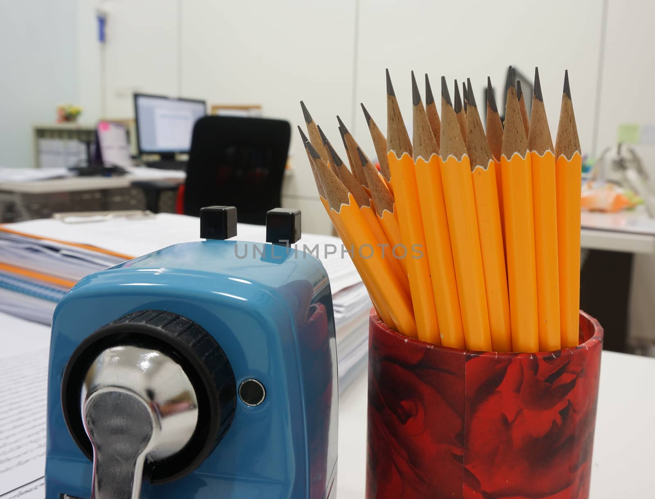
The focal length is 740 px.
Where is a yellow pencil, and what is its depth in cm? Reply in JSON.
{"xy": [544, 221], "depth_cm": 22.7}
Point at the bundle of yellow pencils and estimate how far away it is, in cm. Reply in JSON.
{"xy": [461, 217], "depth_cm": 22.0}
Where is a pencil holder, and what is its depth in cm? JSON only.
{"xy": [480, 420], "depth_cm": 22.8}
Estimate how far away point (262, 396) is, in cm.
21.9
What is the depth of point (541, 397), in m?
0.227
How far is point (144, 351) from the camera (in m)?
0.204
